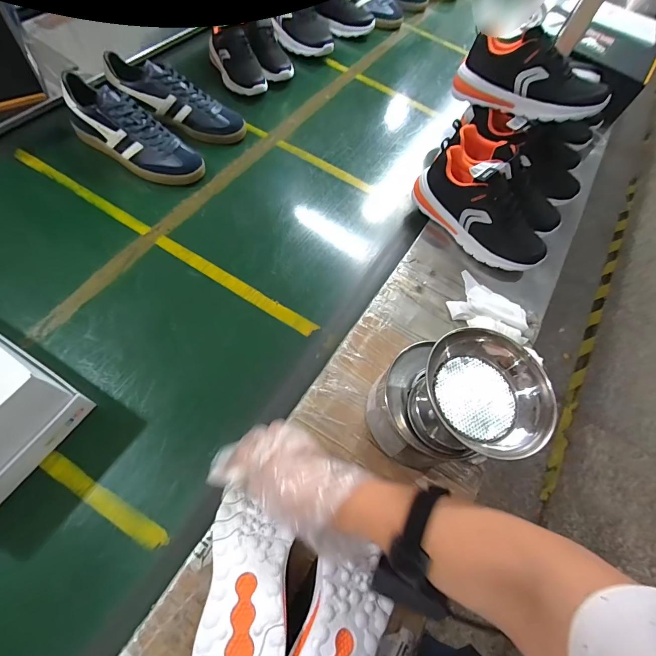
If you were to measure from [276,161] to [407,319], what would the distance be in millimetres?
462

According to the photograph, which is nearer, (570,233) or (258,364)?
(258,364)

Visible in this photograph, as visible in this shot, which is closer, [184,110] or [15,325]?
[15,325]

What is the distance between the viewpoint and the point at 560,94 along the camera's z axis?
2.142 feet

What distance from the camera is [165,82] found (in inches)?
27.92

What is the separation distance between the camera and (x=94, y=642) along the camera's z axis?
396mm

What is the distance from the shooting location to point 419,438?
0.40 meters

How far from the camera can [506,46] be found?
0.66 m

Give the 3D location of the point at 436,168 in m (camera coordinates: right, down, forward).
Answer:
(0.200, -0.294, 0.654)

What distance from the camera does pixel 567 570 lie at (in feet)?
0.78

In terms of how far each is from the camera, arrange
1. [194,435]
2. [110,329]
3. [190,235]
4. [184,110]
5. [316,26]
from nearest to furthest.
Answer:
[194,435] < [110,329] < [190,235] < [184,110] < [316,26]

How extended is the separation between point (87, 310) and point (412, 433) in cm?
52.6

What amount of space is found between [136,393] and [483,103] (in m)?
0.83

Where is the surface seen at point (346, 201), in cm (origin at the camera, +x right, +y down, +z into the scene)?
(4.0, -27.0, 75.6)

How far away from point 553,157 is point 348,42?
74.6 cm

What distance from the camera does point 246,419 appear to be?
0.52m

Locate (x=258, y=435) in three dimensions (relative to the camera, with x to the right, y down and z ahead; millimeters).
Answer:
(-78, 121, 401)

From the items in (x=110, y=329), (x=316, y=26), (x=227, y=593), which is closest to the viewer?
(x=227, y=593)

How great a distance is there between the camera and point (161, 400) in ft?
1.67

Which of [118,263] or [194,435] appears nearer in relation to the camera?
[194,435]

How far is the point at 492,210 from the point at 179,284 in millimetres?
557

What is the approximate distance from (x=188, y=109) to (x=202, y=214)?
245 millimetres

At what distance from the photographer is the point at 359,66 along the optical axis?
1.00 m
